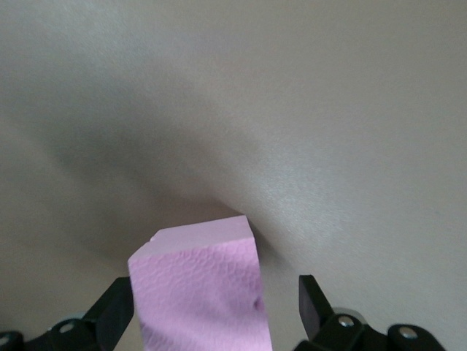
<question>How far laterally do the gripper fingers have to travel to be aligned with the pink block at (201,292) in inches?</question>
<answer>0.2 to the left</answer>
